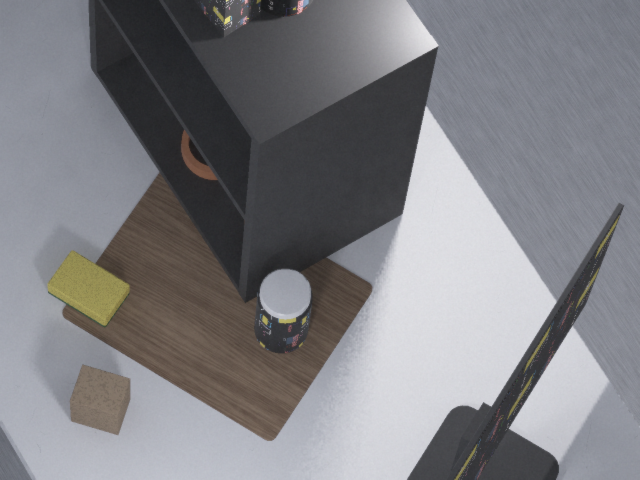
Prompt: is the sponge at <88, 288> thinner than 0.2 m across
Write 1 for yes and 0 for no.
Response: 1

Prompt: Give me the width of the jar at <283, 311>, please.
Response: 0.07 m

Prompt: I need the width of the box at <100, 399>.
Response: 0.08 m

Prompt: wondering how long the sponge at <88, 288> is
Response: 0.10 m

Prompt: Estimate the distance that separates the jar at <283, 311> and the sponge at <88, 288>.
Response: 0.29 m

